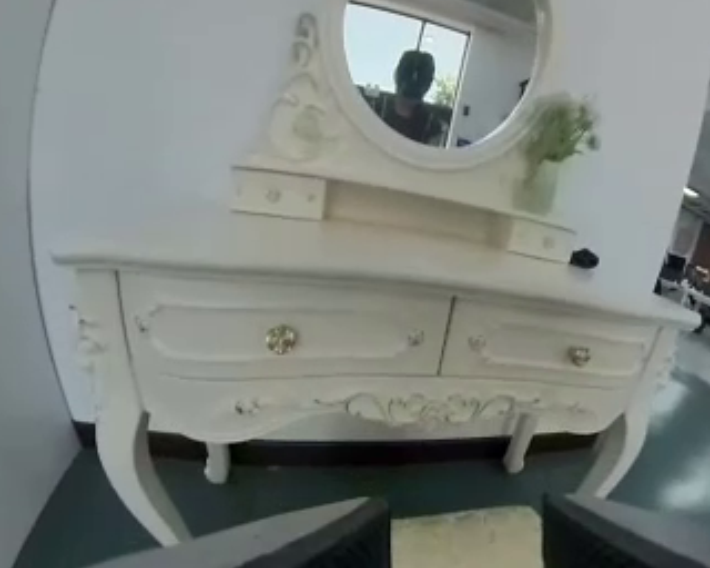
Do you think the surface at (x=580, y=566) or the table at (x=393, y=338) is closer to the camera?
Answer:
the surface at (x=580, y=566)
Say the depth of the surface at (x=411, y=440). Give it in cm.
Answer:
98.6cm
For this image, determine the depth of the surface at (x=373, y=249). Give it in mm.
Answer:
453mm
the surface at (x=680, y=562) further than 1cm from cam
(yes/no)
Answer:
yes
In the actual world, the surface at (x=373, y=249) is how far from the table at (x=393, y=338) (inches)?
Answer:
4.8in
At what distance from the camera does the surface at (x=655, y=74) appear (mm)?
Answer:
627mm
